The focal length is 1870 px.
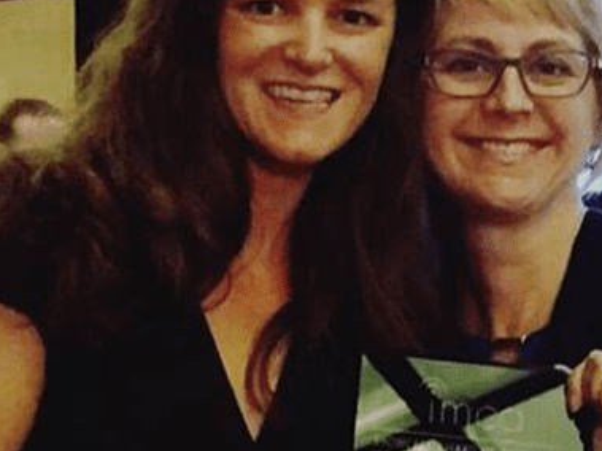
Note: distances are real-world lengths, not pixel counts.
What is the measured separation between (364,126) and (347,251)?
0.34ft

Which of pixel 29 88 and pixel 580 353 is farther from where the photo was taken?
pixel 29 88

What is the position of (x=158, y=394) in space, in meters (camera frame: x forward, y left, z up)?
(1.38, 0.11, -0.13)

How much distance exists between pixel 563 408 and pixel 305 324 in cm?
22

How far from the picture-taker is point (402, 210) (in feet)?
4.96

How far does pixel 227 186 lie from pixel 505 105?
9.2 inches

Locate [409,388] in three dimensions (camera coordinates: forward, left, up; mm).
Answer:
(1353, -78, -118)

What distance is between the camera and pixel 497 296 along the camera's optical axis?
60.2 inches

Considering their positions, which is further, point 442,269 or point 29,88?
point 29,88

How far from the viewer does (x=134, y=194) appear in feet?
4.68

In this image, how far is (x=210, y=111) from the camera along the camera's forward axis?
4.76 feet

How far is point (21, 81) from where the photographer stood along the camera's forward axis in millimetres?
11404

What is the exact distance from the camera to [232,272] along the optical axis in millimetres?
1462

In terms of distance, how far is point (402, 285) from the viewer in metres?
1.48

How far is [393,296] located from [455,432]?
16cm

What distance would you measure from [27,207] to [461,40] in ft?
1.22

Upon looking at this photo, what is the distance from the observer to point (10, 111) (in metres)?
5.09

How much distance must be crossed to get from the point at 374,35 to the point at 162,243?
0.23m

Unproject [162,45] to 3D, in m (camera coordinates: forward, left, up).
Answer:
(1.45, 0.11, 0.14)

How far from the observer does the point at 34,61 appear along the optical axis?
37.3 ft

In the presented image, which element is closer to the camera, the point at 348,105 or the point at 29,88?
the point at 348,105
